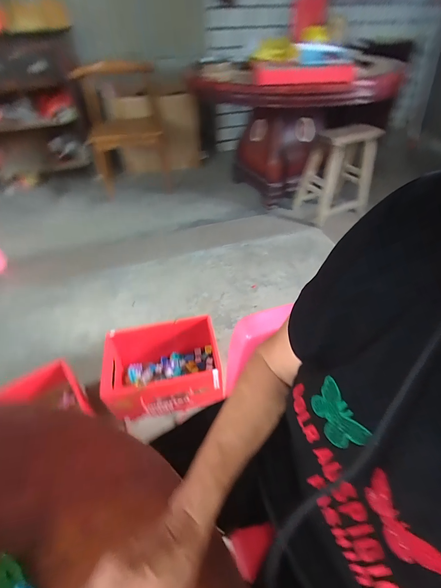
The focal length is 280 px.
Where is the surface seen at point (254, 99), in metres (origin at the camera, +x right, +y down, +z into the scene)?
(0.187, -1.078, 1.546)

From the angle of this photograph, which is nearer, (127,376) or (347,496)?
(347,496)

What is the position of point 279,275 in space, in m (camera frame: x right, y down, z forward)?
(0.313, -0.098, 1.479)

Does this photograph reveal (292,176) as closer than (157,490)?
No

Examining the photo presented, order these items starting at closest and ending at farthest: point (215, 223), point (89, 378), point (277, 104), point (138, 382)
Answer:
point (138, 382), point (89, 378), point (277, 104), point (215, 223)

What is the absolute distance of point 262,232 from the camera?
1819mm

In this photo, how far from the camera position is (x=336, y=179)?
66.88 inches

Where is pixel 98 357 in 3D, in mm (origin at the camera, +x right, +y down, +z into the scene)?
(-544, 282, 1250)

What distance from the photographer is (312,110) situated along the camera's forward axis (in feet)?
6.505

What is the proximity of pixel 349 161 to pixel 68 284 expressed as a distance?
183.4cm

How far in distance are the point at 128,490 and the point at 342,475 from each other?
26.3 cm

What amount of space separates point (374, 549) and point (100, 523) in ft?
0.972

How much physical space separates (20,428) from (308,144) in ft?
7.303

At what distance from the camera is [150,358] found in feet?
3.535

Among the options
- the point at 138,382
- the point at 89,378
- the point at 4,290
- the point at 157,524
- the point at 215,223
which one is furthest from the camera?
the point at 215,223

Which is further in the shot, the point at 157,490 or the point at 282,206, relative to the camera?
the point at 282,206

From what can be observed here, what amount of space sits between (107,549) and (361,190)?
82.29 inches

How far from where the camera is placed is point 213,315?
1.298 m

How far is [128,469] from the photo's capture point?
1.197ft

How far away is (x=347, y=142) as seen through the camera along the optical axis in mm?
1640

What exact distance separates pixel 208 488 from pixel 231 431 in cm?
5.9

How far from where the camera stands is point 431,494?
16.7 cm

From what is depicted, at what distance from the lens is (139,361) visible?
1072 mm
